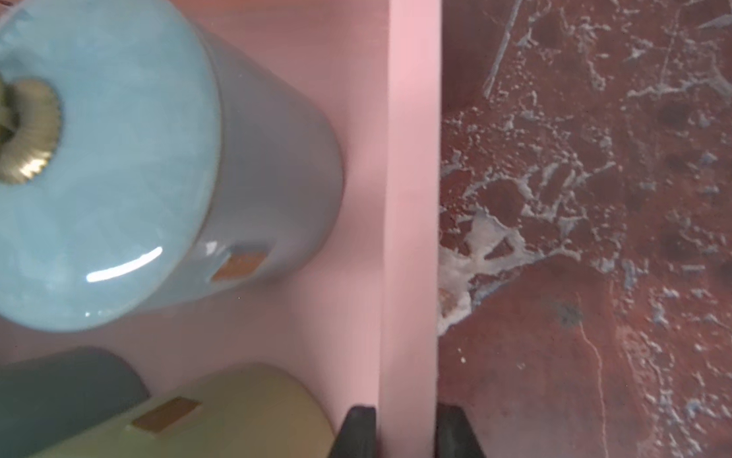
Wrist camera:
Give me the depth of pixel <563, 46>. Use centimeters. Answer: It's about 15.5 centimeters away.
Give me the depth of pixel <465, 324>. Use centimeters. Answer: It's about 16.6 centimeters away.
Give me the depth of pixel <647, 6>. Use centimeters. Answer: It's about 14.6 centimeters away.
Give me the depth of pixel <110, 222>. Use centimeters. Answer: It's about 10.6 centimeters away.
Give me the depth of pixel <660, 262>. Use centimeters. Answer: It's about 14.7 centimeters away.
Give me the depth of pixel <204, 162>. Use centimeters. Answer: It's about 10.5 centimeters away.
